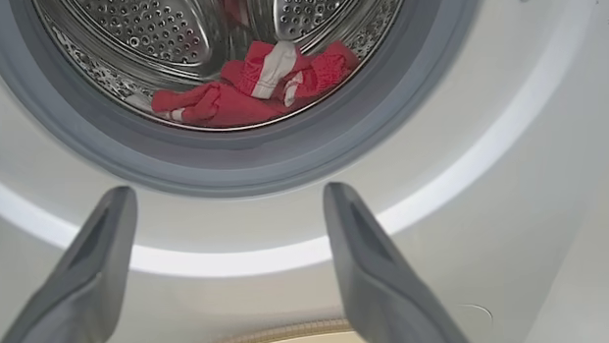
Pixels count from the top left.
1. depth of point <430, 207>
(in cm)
Point <430, 207> sits about 39.7cm away.
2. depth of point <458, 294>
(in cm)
Point <458, 294> sits about 47.5cm away.
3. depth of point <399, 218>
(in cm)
Point <399, 218> sits about 40.5cm away.
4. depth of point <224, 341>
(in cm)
Point <224, 341> sits about 44.6cm away.
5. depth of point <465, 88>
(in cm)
Point <465, 88> sits about 35.0cm away.
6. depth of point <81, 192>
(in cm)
Point <81, 192> sits about 35.1cm away.
